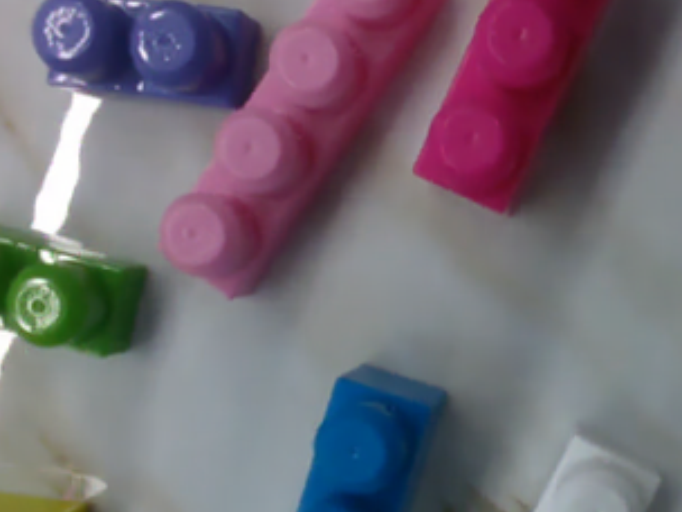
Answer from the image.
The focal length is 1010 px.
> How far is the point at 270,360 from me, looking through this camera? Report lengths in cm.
35.8
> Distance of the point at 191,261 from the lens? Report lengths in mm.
325
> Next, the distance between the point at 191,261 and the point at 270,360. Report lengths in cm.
5.3
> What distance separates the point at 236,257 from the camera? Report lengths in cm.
32.7
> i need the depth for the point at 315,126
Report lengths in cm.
32.9
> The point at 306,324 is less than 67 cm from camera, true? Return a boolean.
True
